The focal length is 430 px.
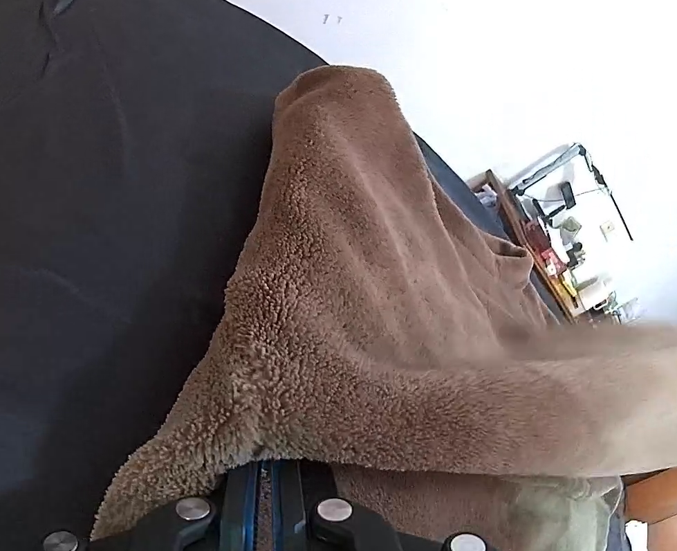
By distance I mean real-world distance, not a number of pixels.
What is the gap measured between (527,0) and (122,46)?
5.177ft

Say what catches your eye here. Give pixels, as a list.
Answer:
- brown fleece garment [364,277]

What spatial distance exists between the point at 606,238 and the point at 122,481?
2507 millimetres

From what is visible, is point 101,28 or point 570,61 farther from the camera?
point 570,61

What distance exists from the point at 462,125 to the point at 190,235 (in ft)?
5.54

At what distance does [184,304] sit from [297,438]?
0.183ft

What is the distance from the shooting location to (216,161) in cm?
17.7

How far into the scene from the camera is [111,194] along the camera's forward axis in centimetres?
12.5

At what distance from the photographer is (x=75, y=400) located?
0.278 ft

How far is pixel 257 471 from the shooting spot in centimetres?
9.0

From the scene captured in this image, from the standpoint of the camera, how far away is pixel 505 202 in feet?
5.48

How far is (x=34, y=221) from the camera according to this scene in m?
0.10

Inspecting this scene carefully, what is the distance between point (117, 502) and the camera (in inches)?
2.90

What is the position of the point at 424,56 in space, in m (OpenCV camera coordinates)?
(0.336, -0.785, 1.407)

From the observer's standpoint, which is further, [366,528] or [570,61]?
[570,61]

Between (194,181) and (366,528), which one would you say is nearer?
(366,528)

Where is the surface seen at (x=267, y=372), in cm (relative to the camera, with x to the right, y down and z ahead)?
(-1.7, 2.4, 10.5)

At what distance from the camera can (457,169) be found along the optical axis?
1.78 meters
